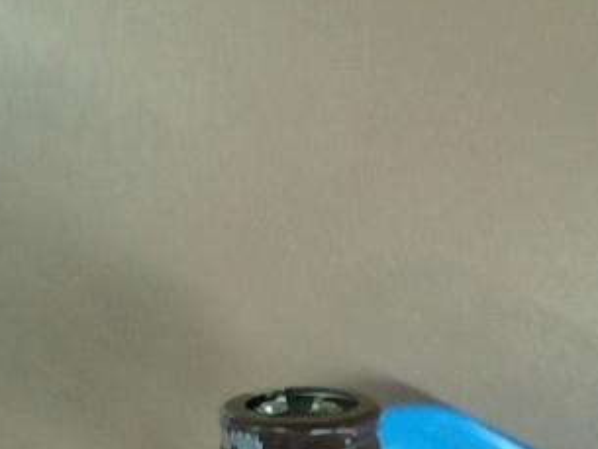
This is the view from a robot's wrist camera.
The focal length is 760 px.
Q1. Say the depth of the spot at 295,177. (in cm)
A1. 26.2

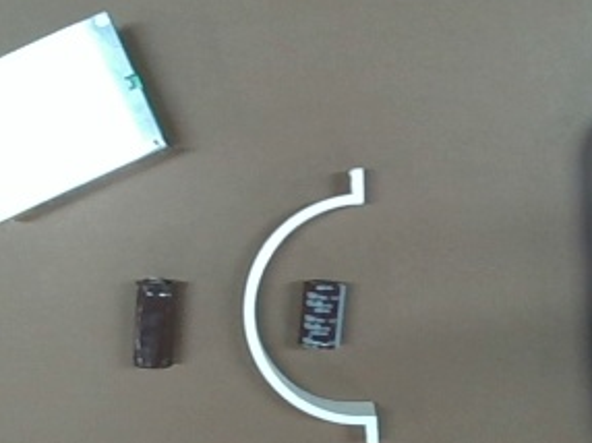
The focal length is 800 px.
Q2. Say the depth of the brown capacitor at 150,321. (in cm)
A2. 56.5

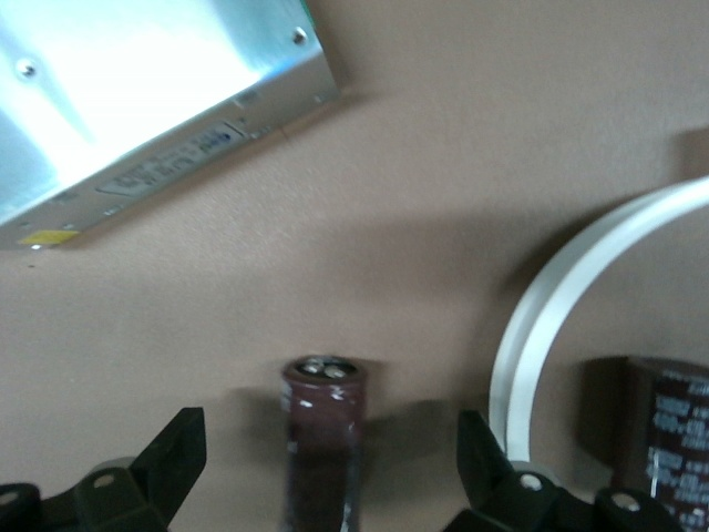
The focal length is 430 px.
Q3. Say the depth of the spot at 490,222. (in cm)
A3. 15.4

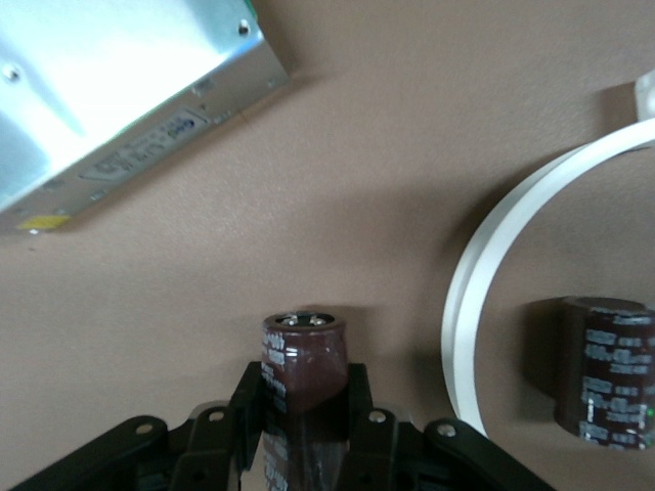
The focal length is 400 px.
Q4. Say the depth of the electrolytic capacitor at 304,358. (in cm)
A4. 13.4

